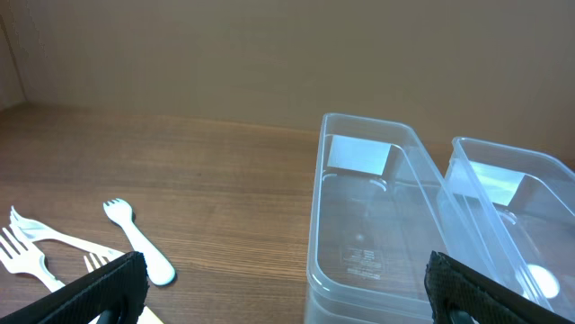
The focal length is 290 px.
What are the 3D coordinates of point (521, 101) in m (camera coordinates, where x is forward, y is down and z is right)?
(0.586, -0.125, 0.473)

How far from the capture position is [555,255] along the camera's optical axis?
0.366 meters

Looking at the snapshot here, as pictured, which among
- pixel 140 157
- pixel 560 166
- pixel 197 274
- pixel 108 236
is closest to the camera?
pixel 197 274

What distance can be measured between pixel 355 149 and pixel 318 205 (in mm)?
231

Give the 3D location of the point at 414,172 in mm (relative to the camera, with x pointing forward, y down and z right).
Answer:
(398, 13, 172)

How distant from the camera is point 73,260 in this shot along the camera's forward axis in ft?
0.935

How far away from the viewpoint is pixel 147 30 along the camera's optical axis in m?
0.537

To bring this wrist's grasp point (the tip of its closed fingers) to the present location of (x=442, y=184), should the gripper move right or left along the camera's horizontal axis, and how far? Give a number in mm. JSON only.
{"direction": "right", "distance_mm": 170}

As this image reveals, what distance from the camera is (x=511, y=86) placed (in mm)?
571

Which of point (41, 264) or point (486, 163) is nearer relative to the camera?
point (41, 264)

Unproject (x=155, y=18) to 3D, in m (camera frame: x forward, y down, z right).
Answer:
(0.527, -0.263, -0.242)

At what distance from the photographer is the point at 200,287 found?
0.274m

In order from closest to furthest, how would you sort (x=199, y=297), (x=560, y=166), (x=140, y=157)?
(x=199, y=297)
(x=560, y=166)
(x=140, y=157)

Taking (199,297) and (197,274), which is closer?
(199,297)

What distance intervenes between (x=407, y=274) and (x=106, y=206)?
0.358 metres

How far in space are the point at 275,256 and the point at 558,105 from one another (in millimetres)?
663

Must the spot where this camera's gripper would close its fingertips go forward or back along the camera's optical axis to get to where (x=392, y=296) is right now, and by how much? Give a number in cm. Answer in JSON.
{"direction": "forward", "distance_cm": 8.5}

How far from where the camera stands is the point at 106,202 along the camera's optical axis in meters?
0.360

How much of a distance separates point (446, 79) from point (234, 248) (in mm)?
513

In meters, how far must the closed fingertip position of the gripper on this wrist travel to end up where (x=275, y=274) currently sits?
0.218

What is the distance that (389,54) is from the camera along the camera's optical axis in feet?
1.794

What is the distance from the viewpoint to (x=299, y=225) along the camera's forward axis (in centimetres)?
36.5

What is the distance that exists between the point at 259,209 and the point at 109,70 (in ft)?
1.461

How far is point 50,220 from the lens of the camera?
0.327 m

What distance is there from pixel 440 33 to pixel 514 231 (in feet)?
1.166

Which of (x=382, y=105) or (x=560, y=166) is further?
(x=382, y=105)

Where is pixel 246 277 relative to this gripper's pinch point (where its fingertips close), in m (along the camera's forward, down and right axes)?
(0.194, 0.080, -0.041)
